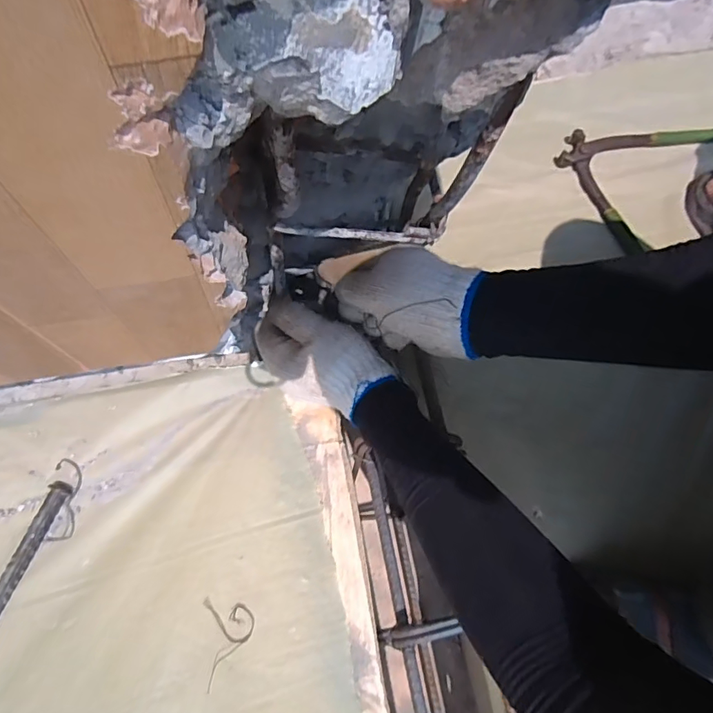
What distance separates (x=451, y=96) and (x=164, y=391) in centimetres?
39.3

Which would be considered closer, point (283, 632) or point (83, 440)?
point (283, 632)

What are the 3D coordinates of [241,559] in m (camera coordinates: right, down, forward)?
(-0.112, 0.197, 0.434)

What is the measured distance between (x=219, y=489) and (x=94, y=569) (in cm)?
14.4

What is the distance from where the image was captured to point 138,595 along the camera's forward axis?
41.3 cm

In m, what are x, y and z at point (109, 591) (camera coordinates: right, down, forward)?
(-0.239, 0.228, 0.415)

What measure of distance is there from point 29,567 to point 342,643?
0.315m

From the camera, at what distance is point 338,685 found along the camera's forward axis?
1.359 ft

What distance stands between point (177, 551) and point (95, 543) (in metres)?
0.087

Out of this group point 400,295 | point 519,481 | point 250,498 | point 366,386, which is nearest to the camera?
point 400,295

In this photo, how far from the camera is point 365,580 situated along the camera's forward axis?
1.489ft

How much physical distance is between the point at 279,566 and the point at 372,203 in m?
0.372

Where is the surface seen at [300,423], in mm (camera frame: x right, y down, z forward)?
(-62, 73, 495)

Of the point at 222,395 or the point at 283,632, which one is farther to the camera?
the point at 222,395

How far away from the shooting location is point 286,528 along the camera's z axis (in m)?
0.446

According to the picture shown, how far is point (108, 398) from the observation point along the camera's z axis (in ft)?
1.572

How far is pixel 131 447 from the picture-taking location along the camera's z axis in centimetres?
46.9

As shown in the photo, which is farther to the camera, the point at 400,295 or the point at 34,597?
the point at 34,597

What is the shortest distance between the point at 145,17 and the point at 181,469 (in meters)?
0.420

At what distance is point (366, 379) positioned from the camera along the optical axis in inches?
16.22

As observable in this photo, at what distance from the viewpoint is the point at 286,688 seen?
40.1 centimetres

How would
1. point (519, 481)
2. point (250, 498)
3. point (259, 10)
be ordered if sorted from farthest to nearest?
point (519, 481) → point (250, 498) → point (259, 10)

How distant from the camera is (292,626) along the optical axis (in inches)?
16.56
